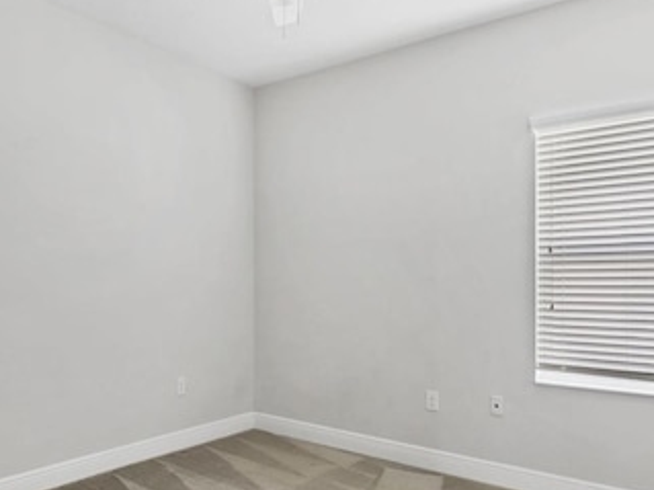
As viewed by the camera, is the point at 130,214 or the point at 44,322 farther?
the point at 130,214

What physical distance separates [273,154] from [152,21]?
140 cm

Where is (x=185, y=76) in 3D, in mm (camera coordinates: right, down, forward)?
(-986, -1142, 4111)

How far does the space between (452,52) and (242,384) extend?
266cm

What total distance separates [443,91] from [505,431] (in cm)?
204

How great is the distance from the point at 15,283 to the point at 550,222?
115 inches

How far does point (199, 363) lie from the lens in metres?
4.12

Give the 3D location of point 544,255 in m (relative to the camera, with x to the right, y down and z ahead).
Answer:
(1.16, 0.07, 3.57)

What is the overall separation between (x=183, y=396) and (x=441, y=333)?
174cm

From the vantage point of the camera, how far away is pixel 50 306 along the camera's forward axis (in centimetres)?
314

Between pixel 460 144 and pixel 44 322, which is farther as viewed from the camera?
pixel 460 144

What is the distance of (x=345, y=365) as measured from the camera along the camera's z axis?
4.17m

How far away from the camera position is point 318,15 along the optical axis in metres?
3.54

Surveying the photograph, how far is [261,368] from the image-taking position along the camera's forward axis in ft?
15.0

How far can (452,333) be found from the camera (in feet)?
12.5

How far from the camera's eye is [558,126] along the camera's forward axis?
3.55m

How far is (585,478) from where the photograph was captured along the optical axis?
11.0ft

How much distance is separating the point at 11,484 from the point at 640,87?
3771mm

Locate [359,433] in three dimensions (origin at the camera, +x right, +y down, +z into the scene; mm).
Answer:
(201, 1279, 4063)

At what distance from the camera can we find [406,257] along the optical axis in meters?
3.98

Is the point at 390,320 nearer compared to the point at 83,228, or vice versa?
the point at 83,228
